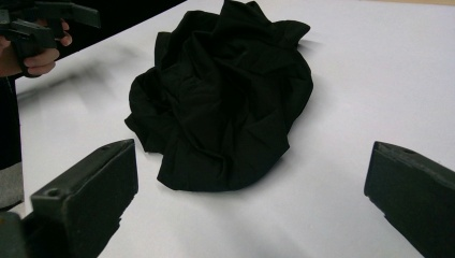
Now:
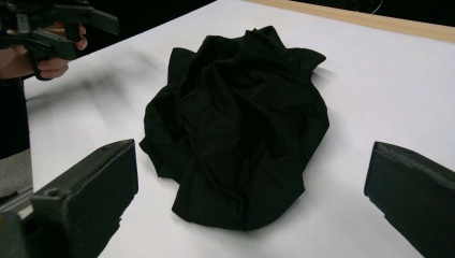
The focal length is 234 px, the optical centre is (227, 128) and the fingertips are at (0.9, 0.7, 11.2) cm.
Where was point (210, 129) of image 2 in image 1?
[192, 95]
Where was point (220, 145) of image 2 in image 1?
[202, 109]
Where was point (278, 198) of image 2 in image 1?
[262, 156]
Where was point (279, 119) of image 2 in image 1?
[260, 80]
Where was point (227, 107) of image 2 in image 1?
[208, 73]
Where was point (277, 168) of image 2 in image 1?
[261, 129]
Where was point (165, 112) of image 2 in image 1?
[150, 89]
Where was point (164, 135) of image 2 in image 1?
[148, 109]
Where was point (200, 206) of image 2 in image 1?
[184, 172]
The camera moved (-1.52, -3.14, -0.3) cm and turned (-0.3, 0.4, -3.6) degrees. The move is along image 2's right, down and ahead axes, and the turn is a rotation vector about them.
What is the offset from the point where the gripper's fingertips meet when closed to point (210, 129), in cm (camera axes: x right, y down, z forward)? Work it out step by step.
Match in image 1: (192, 95)
Lens distortion: small
Without the rotation = (192, 95) rotated by (0.3, -0.4, 3.6) degrees = (192, 92)
Parallax in y = 92 - 129 = -37 px
Pixels from centre = 92 - 128 = -36 px
Depth = (focal length * move down - pixels from centre * move ahead) / parallax = (234 * (-3.14) - (-36) * (-0.3)) / (-37) = (-734.76 - 10.8) / (-37) = -745.56 / (-37) = 20.2 cm
Right of the camera = (x - centre x) * depth / focal length = (210 - 227) * 20.2 / 234 = -1.5 cm
Down from the camera = (y - centre y) * depth / focal length = (129 - 128) * 20.2 / 234 = 0.1 cm
Offset = (right, down, depth) - fingertips = (-1.5, 0.1, 20.2) - (0.9, 0.7, 11.2) = (-2.4, -0.6, 9.0) cm
Between the fingers? no
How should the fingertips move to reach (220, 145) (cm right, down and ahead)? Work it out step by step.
Match in image 1: (202, 109)
Lens distortion: small
Without the rotation = (202, 109) rotated by (0.3, -0.4, 3.6) degrees = (202, 106)
Parallax in y = 106 - 145 = -39 px
Pixels from centre = 106 - 128 = -22 px
Depth = (focal length * move down - pixels from centre * move ahead) / parallax = (234 * (-3.14) - (-22) * (-0.3)) / (-39) = (-734.76 - 6.6) / (-39) = -741.36 / (-39) = 19.0 cm
Right of the camera = (x - centre x) * depth / focal length = (220 - 227) * 19.0 / 234 = -0.6 cm
Down from the camera = (y - centre y) * depth / focal length = (145 - 128) * 19.0 / 234 = 1.4 cm
Offset = (right, down, depth) - fingertips = (-0.6, 1.4, 19.0) - (0.9, 0.7, 11.2) = (-1.5, 0.7, 7.8) cm
Between the fingers? no
